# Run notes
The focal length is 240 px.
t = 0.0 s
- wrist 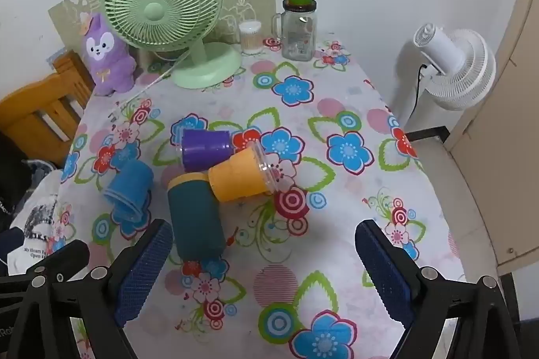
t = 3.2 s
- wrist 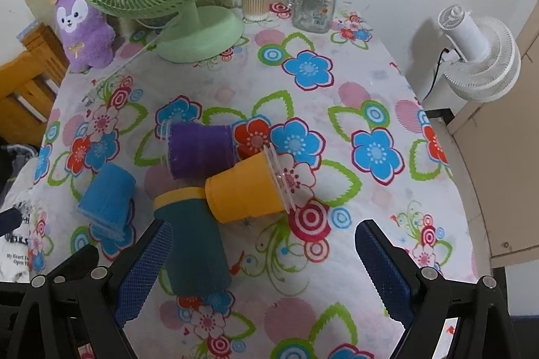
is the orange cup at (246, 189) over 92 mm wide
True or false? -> false
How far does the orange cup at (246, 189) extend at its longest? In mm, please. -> roughly 82 mm
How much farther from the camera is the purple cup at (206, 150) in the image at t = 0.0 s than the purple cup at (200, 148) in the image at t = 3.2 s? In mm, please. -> 88 mm
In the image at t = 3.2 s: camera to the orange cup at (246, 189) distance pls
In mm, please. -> roughly 230 mm
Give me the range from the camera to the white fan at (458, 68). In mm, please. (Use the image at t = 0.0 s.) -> roughly 513 mm
